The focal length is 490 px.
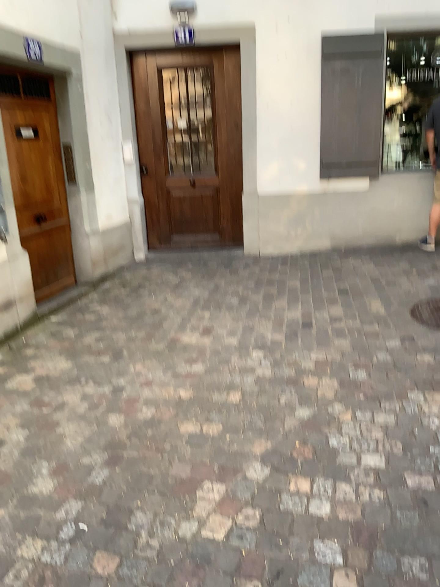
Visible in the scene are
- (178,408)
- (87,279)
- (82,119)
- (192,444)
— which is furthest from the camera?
(87,279)

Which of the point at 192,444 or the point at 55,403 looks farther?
the point at 55,403

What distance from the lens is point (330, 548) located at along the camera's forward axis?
169 centimetres

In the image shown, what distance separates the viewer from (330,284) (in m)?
4.21

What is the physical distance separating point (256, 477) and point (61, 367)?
161 cm

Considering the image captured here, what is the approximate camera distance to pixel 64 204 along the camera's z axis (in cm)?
459

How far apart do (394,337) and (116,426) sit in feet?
5.94

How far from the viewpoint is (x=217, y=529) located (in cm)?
180

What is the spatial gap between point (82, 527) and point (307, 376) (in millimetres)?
1436

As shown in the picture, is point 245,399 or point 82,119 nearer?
point 245,399

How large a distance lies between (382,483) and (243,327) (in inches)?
66.8

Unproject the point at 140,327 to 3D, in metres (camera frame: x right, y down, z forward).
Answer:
(-0.60, 0.27, 3.65)

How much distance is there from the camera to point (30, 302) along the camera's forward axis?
12.7 feet

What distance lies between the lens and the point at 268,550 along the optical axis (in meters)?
1.70

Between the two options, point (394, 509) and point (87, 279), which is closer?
point (394, 509)

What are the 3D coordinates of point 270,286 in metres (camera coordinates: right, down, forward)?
(0.43, -0.05, 4.30)

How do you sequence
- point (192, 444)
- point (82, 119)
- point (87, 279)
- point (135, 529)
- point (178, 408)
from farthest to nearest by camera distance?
point (87, 279) → point (82, 119) → point (178, 408) → point (192, 444) → point (135, 529)

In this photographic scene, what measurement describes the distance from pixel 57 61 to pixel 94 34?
0.68 metres

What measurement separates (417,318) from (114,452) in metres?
2.19

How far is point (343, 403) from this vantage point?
98.3 inches

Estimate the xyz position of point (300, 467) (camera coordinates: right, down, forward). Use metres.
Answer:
(0.34, 0.75, 2.08)

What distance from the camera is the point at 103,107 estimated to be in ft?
16.3

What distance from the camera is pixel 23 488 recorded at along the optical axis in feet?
6.78
